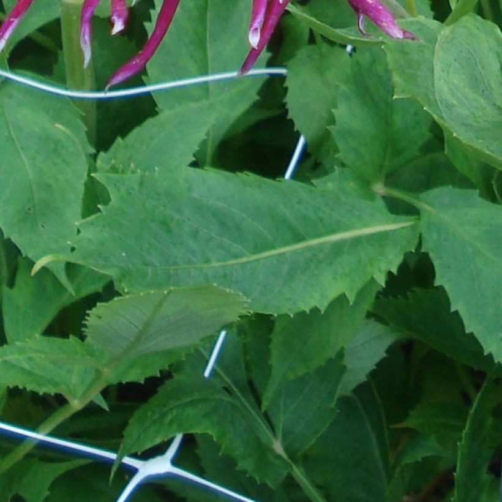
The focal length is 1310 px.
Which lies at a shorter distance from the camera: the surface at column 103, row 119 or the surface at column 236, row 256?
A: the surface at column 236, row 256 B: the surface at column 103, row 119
A: the surface at column 236, row 256

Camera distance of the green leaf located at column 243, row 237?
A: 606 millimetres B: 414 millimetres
B: 414 millimetres

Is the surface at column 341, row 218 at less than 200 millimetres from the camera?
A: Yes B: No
B: No

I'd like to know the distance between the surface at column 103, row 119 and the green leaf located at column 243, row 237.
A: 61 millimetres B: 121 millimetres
B: 121 millimetres

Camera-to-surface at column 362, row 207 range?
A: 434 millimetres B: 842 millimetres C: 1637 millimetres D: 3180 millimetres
A: 434 millimetres

